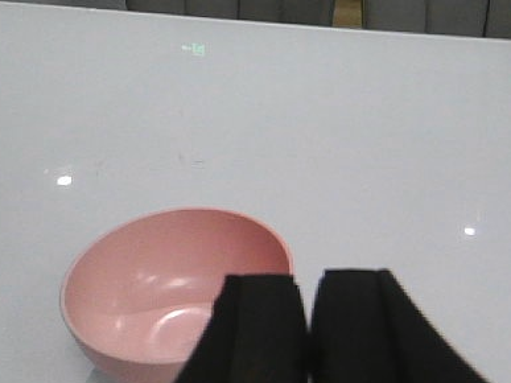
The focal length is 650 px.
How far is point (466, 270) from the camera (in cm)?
46.8
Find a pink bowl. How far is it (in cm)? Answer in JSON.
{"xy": [136, 296], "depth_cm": 42.3}
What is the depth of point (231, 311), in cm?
9.6
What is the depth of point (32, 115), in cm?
69.2
